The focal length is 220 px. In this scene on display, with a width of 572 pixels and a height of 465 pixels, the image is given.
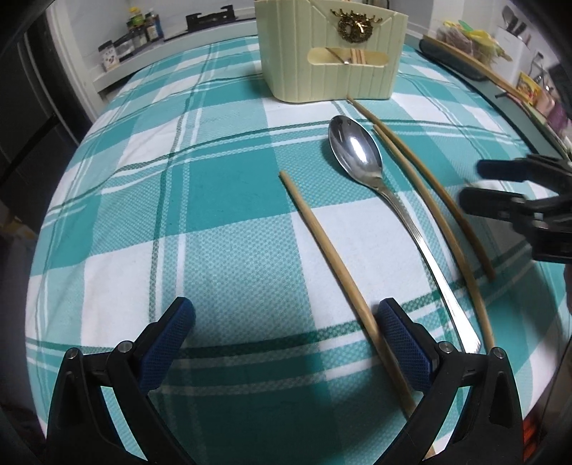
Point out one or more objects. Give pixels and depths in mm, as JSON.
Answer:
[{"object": "tabletop", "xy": [143, 214], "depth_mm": 149}, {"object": "holder", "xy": [329, 64], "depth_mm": 171}]

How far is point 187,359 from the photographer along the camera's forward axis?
0.101 meters

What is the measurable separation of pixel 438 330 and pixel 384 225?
77 mm

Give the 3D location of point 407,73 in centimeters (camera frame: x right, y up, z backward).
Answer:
(23.2, 30.6, -28.0)

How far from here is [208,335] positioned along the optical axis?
108 millimetres

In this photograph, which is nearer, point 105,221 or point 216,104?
point 105,221

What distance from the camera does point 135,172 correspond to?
17.4 centimetres

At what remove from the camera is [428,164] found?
0.529 ft

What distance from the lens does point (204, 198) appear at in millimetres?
152

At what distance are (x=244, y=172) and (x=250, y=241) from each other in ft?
0.197

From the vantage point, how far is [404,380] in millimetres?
88

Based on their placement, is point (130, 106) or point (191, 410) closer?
point (191, 410)

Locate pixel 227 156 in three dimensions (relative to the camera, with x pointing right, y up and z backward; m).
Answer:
(-0.047, 0.067, -0.172)

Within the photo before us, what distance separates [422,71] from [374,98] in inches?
10.94

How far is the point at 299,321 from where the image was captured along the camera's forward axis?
4.35 inches

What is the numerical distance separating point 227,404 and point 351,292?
9.2 cm

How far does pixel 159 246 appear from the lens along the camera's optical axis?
0.135 metres
